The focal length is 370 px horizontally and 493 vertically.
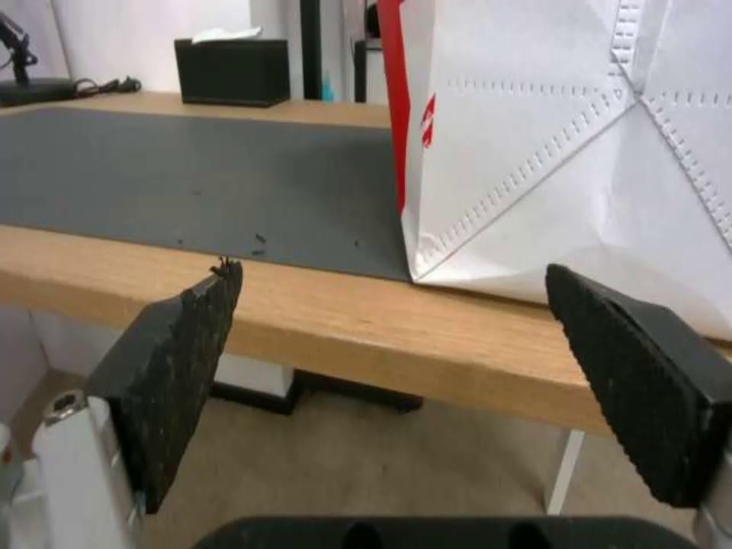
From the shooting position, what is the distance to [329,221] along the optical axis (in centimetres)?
35.2

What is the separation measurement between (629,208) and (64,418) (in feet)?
0.83

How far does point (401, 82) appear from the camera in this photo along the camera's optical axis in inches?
10.40

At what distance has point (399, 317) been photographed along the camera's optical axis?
0.818 ft

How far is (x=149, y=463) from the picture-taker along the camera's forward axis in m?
0.08

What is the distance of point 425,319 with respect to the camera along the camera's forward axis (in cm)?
24.8

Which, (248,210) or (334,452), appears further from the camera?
(334,452)

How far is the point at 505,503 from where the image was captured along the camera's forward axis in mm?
1098

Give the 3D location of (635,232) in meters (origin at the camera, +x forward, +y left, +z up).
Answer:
(0.213, -0.154, 0.017)

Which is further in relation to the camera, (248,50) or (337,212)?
(248,50)

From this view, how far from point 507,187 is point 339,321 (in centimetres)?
12.4

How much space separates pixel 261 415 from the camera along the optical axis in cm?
131.5

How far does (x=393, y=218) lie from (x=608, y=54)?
19.9 centimetres

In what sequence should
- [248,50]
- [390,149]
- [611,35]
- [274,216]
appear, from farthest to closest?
[248,50], [390,149], [274,216], [611,35]

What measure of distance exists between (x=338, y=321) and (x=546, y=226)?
0.451 ft

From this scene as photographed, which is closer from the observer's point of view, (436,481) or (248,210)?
(248,210)

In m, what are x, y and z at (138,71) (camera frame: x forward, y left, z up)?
(0.950, 0.590, 0.387)

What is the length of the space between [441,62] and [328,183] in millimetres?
223

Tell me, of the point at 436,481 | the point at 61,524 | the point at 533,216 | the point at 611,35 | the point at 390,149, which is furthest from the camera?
the point at 436,481

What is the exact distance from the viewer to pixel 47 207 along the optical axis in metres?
0.38

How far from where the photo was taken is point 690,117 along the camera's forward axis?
0.624 ft

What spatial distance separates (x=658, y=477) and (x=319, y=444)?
4.065 ft

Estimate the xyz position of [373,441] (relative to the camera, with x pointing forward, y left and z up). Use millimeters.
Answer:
(1249, -18, -426)
